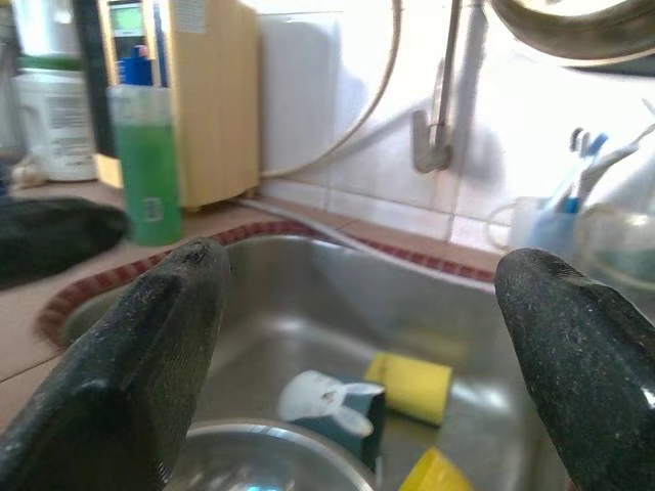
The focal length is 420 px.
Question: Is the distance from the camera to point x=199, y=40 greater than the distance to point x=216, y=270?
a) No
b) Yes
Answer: b) Yes

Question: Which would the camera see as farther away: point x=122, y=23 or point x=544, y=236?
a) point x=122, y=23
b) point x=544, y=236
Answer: a) point x=122, y=23

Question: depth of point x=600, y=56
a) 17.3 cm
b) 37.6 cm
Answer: b) 37.6 cm

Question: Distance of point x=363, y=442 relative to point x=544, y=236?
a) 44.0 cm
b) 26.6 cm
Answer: b) 26.6 cm

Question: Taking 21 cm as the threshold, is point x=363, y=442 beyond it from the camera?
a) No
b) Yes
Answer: b) Yes

